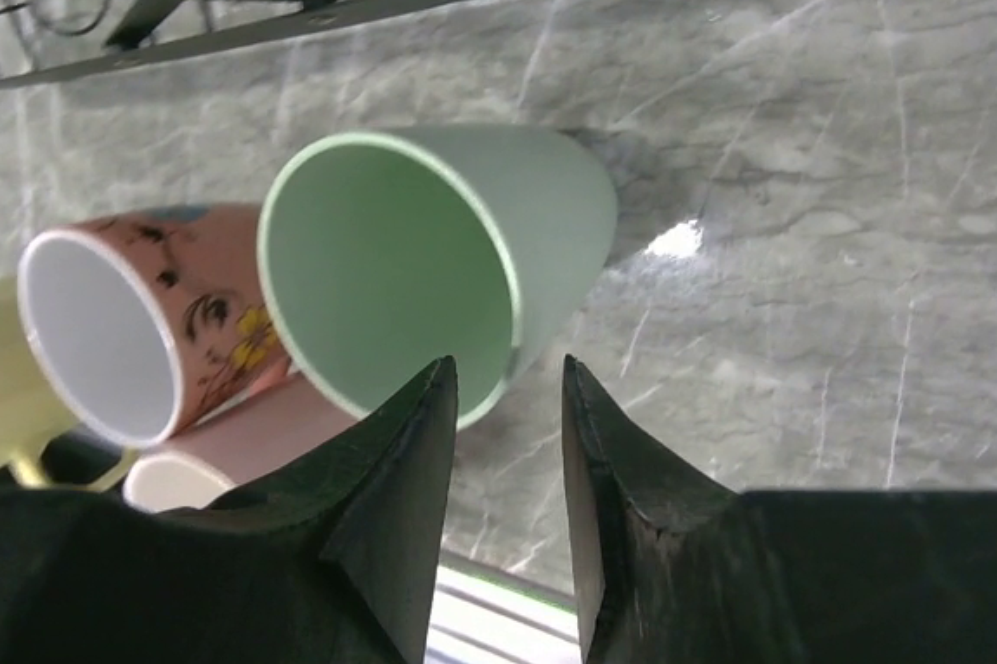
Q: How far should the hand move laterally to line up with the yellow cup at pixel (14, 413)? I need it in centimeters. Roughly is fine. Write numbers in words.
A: Twenty-two centimetres left
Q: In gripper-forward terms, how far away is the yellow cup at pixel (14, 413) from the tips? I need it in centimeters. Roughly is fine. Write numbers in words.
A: Six centimetres
